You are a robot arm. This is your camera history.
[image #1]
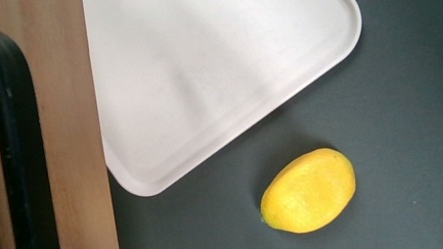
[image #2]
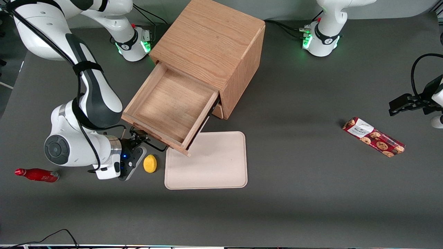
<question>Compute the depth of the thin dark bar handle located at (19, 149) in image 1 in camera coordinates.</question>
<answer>Approx. 11.1 centimetres.</answer>
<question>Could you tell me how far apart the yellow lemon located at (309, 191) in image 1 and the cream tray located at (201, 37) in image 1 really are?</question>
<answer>Approx. 16.3 centimetres.</answer>
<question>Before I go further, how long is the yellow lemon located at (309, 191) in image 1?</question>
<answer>Approx. 8.1 centimetres.</answer>
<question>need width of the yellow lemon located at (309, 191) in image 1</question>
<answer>Approx. 5.5 centimetres.</answer>
